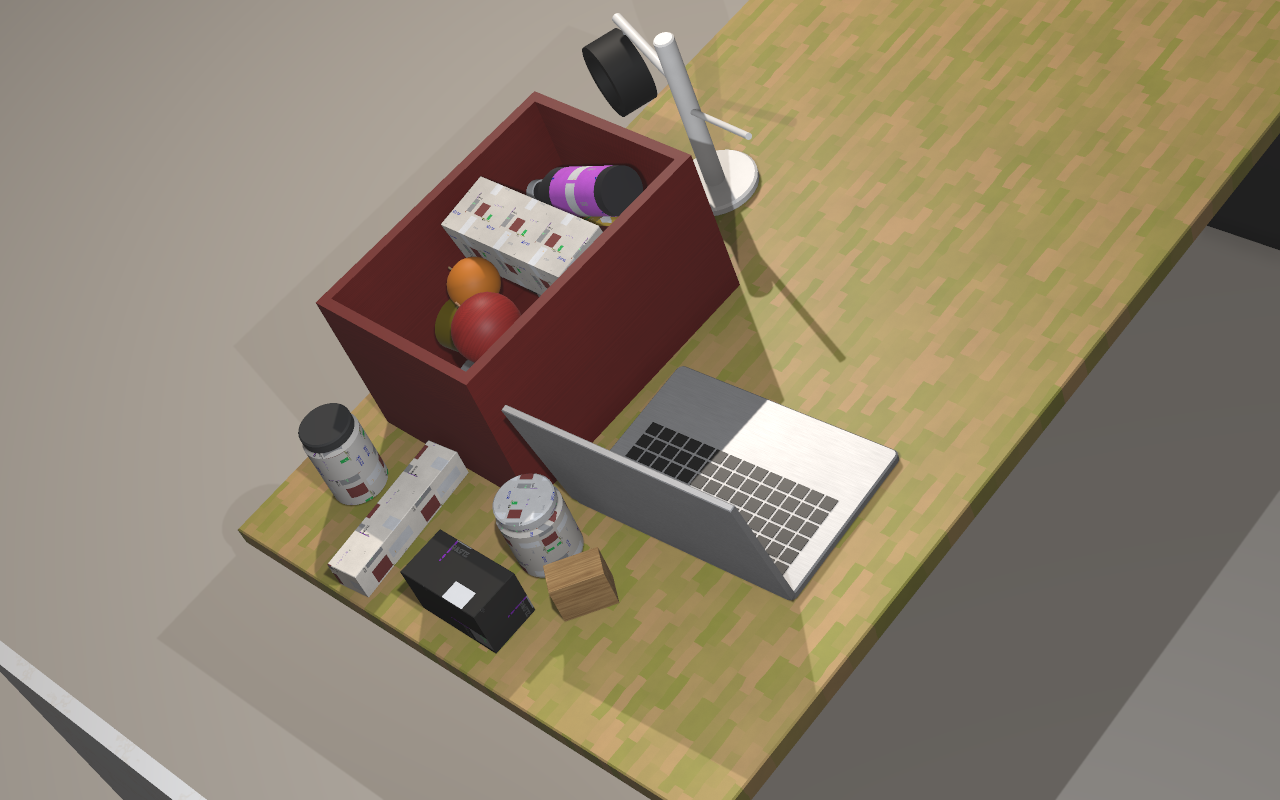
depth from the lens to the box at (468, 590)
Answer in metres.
2.23m

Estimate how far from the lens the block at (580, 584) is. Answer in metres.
2.21m

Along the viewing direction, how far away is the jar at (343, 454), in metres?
2.39m

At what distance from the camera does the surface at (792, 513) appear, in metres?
2.24m

